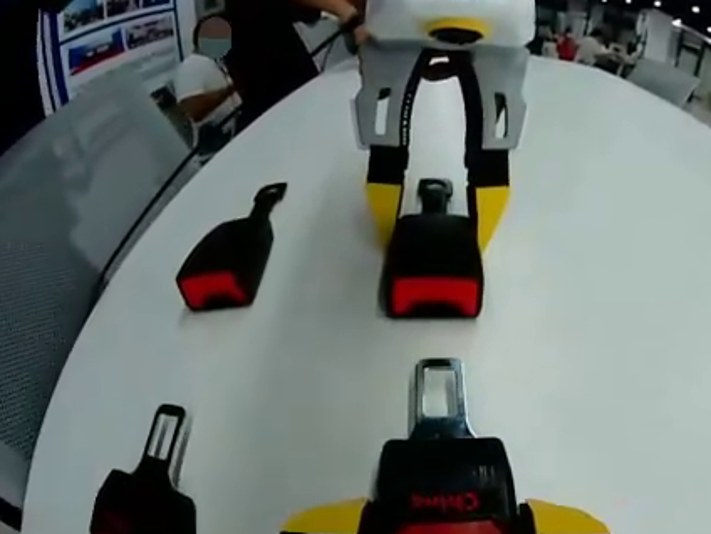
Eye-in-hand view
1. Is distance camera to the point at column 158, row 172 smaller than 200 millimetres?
no
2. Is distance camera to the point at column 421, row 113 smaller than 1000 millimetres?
yes
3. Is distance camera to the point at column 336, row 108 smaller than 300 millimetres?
no
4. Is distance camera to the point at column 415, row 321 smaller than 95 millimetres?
no
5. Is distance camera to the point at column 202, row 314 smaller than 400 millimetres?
yes
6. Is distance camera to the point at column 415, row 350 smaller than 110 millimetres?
no
